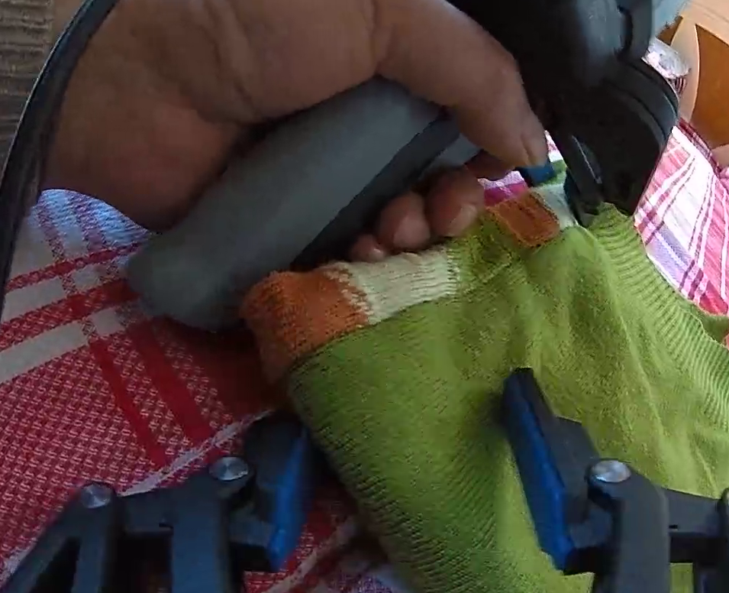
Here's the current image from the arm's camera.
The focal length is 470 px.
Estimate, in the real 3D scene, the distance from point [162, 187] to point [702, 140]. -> They're about 173.6 centimetres apart.
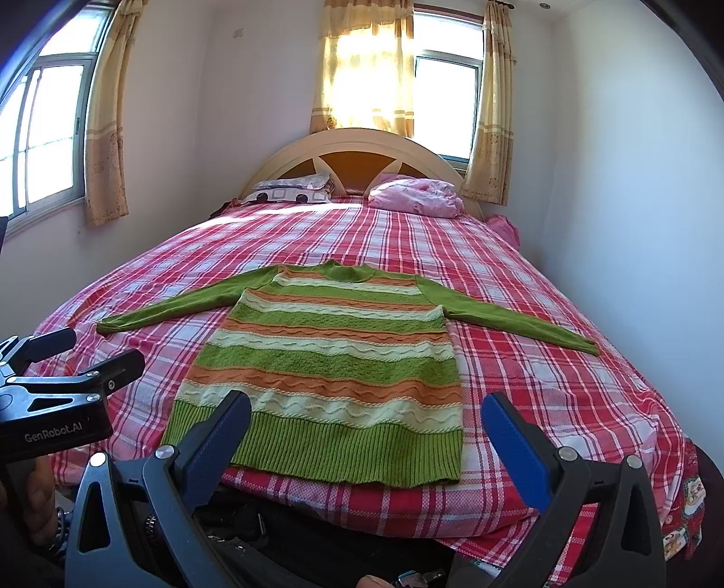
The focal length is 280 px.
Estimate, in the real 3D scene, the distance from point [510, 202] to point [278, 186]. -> They're about 176.5 centimetres apart.
